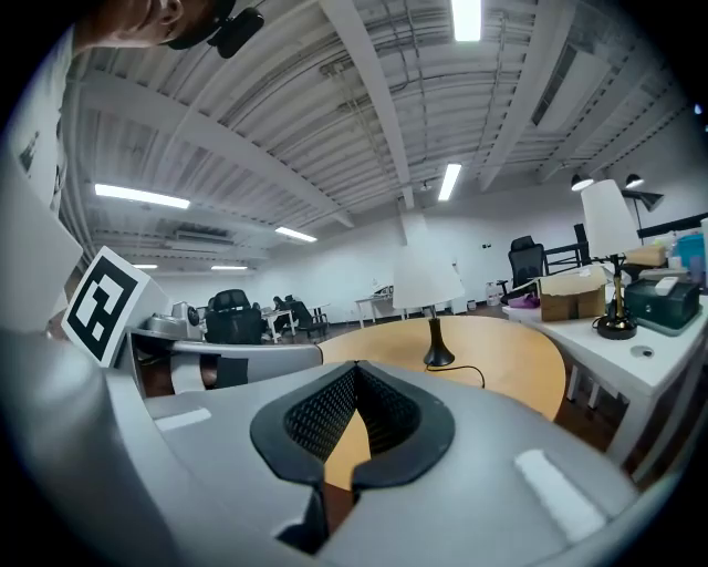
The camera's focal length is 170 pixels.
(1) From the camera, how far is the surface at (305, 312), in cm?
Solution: Around 300 cm.
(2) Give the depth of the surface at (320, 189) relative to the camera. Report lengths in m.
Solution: Around 2.95 m.
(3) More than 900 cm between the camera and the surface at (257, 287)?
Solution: No.
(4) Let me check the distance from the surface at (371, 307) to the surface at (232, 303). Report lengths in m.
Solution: Around 3.38 m.
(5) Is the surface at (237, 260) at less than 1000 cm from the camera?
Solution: Yes.
